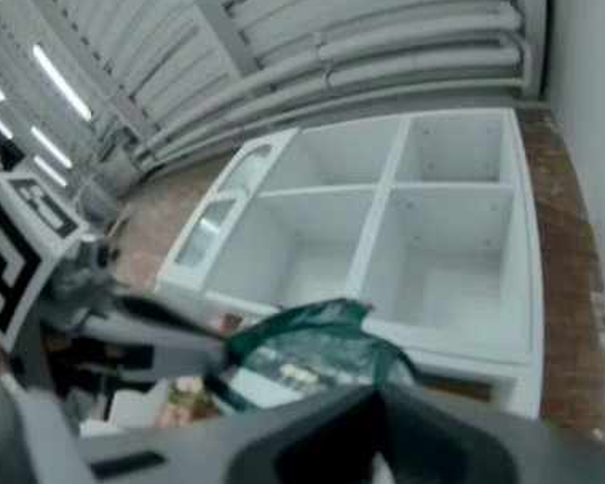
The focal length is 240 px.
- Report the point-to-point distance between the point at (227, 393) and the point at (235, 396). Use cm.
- About 1 centimetre apart.
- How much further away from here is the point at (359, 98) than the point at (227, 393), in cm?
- About 108 centimetres.
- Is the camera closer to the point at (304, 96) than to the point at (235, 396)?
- no
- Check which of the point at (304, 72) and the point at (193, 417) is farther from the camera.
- I'd go with the point at (304, 72).
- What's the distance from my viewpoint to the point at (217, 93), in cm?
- Approximately 165 centimetres.
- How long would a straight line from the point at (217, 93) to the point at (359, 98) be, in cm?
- Estimated: 103 centimetres.
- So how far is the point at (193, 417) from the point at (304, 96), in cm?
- They're about 173 centimetres apart.
